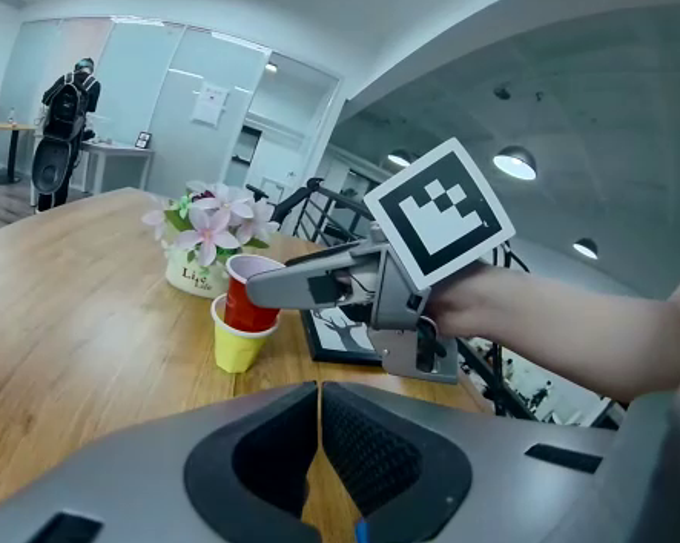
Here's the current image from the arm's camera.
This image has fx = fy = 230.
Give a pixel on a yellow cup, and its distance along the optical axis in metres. (235, 341), 0.216 metres
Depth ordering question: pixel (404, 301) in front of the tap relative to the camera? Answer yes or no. tap not visible
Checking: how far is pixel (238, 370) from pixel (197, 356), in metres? around 0.054 metres
